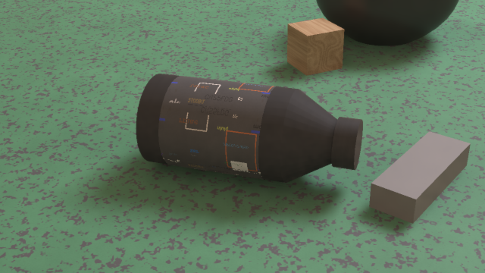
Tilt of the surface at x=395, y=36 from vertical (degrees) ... 43°
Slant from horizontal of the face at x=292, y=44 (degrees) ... 90°
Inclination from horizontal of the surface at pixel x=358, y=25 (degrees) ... 60°
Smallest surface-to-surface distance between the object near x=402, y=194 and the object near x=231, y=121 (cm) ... 1.3 centimetres
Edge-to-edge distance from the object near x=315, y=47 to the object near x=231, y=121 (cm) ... 13.0 centimetres
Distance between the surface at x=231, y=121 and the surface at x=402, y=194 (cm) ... 10.4 centimetres
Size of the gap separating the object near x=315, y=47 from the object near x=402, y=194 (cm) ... 15.0 centimetres
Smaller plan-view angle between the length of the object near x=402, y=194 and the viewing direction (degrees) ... 40°
